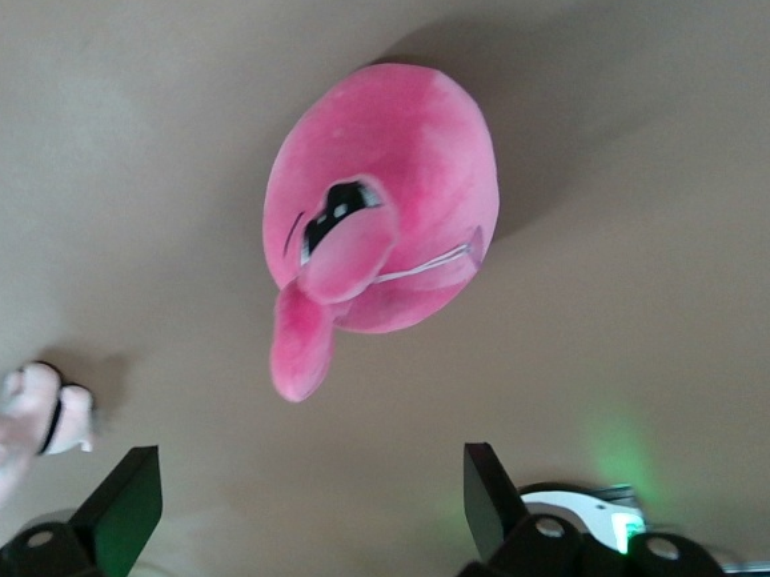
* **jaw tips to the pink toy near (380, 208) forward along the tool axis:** 7.9 centimetres
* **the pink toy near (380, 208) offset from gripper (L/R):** Right 2.7 centimetres
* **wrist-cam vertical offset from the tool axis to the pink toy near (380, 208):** Up 7.6 centimetres
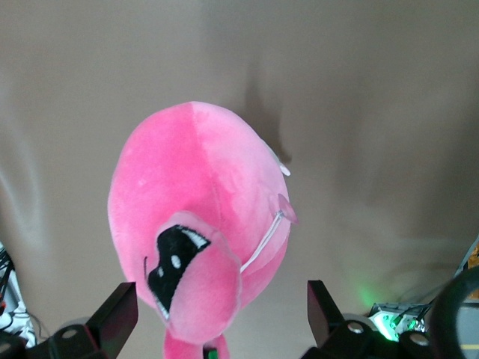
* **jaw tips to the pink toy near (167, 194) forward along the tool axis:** 2.9 centimetres
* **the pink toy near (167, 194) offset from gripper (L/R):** Left 3.7 centimetres
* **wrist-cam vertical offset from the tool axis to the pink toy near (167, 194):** Up 4.8 centimetres
